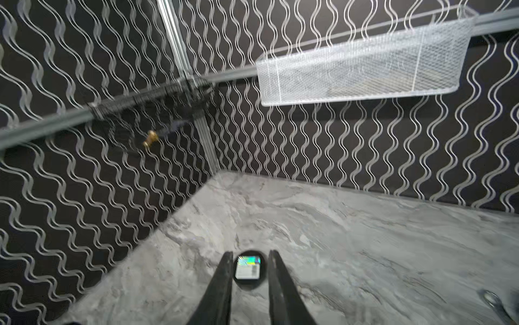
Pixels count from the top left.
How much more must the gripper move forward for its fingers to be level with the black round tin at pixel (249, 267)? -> 212 mm
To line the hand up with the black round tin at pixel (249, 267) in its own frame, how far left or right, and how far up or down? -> left by 8 mm and down by 314 mm
